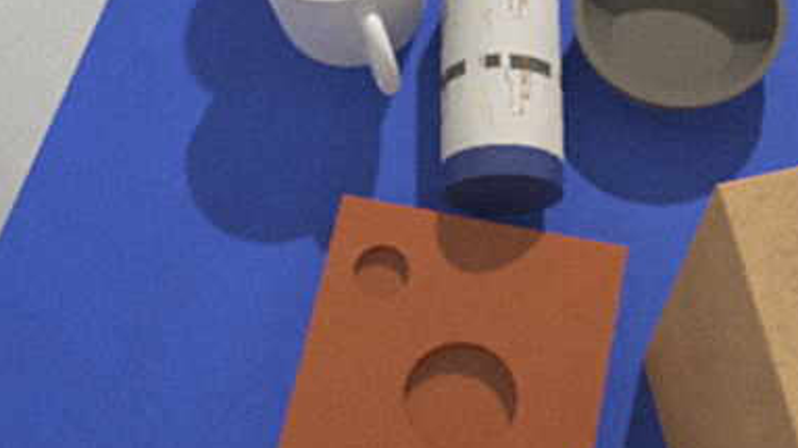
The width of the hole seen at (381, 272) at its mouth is 2.7 cm.
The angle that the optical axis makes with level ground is 71 deg.
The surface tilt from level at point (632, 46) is 0 deg.
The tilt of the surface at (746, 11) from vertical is 45 deg.
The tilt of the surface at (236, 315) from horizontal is 0 deg.
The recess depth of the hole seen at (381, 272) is 0.6 cm.
